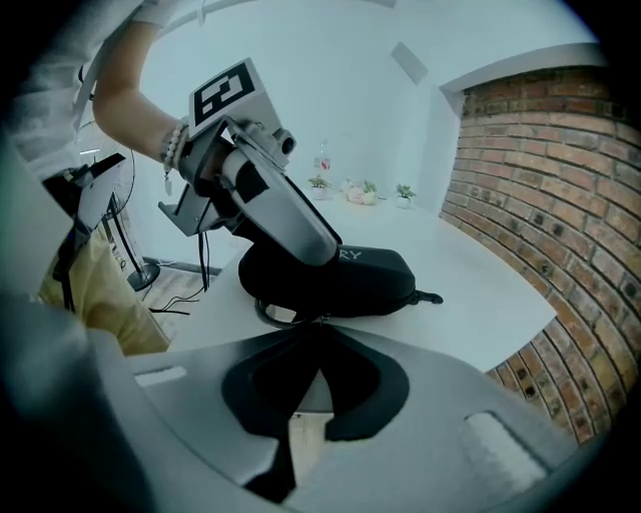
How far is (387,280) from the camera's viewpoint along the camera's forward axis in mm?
107

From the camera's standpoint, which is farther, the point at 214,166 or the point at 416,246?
the point at 416,246

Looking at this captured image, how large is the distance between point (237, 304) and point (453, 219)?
0.922 m

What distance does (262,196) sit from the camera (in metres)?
0.087

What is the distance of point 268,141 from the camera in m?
0.114

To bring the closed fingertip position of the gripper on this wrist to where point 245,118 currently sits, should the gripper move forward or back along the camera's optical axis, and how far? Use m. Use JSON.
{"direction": "back", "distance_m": 0.022}

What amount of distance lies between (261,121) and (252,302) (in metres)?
0.164

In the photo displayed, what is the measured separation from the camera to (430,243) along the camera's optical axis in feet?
0.954

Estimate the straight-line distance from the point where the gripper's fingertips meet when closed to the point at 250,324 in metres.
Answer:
0.056

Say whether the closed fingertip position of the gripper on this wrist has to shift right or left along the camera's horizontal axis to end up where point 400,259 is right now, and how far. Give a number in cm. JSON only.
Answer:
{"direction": "right", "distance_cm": 7.9}

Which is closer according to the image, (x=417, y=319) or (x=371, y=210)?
(x=417, y=319)

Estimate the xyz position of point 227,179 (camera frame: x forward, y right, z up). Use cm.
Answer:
(9.5, -6.9, 5.2)

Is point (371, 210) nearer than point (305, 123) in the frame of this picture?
Yes

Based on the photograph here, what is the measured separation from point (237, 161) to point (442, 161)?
3.063 feet

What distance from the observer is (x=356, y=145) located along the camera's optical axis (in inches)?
27.03

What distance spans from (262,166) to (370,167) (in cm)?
81.9

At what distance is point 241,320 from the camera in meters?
0.119

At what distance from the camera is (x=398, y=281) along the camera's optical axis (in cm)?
10.8

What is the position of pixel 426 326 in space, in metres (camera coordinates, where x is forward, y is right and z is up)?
(0.123, 0.103, -0.074)

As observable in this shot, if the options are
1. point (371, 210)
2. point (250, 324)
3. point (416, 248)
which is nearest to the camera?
point (250, 324)

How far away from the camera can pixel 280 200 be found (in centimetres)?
8.6

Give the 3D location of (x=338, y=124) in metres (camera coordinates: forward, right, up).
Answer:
(0.636, 0.085, 0.639)

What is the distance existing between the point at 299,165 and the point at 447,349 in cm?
85.9

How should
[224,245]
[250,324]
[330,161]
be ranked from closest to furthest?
[250,324] < [330,161] < [224,245]

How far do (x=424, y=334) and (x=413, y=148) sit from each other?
0.902 meters

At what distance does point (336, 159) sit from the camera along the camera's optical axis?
0.726 m

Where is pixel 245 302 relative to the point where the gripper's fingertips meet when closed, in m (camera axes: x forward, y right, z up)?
(0.030, -0.067, 0.002)
